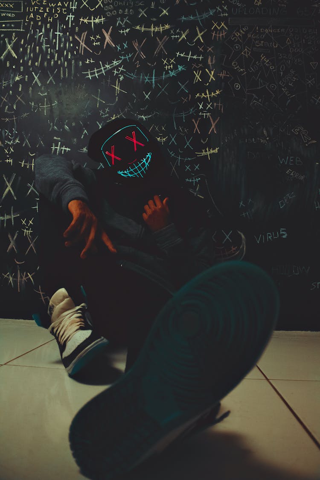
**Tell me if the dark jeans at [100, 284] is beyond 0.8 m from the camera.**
Yes

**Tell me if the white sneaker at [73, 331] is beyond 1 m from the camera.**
Yes

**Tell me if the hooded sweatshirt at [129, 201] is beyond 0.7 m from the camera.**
Yes

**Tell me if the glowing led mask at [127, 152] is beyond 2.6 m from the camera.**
No

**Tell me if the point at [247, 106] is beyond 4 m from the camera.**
No

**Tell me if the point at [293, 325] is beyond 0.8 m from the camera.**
Yes

